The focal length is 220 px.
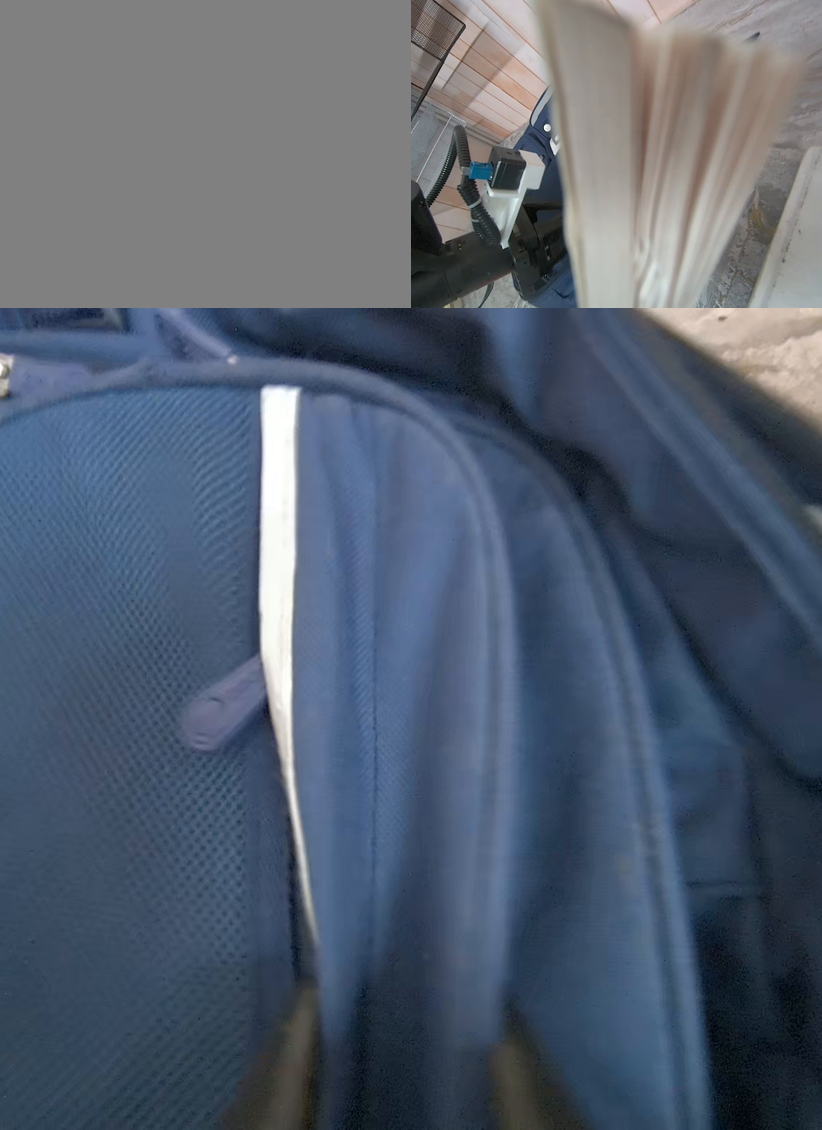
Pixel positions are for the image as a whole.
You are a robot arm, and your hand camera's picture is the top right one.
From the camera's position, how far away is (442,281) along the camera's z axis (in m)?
0.191

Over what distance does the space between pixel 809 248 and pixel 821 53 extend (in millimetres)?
187

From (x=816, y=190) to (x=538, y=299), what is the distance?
0.272 meters

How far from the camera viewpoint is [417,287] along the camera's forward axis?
18.0cm

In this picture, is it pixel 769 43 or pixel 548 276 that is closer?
pixel 548 276

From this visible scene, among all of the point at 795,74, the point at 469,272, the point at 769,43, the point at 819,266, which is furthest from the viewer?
the point at 769,43

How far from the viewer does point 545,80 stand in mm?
646

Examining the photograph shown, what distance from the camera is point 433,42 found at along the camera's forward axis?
58.2 centimetres

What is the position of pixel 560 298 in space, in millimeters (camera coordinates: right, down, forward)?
(-60, 146, 230)

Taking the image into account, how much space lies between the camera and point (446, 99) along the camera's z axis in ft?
2.479

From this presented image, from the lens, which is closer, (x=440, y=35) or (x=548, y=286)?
(x=548, y=286)

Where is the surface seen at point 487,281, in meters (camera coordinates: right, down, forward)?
(-0.130, 0.121, 0.214)

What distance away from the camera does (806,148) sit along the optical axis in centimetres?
20.1

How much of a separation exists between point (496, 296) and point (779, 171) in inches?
20.78

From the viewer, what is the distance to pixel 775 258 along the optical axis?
169 mm

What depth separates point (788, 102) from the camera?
0.744 ft

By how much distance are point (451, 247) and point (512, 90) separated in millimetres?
577
